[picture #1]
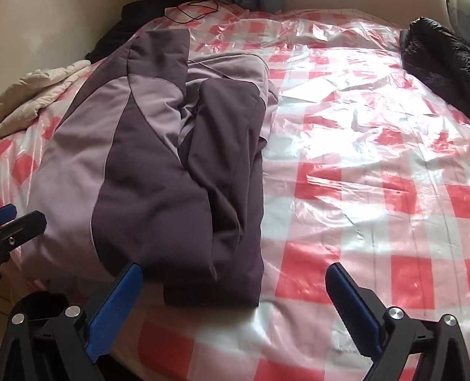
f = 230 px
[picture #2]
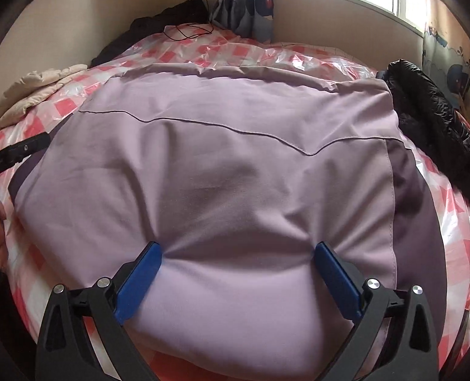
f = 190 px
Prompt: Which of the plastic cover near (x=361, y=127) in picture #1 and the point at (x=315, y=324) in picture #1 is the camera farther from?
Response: the plastic cover near (x=361, y=127) in picture #1

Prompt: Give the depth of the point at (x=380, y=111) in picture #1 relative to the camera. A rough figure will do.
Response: roughly 327 millimetres

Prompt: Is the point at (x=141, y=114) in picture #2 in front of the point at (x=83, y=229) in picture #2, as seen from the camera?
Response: no

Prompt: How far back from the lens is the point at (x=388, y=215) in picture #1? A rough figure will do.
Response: roughly 210 millimetres

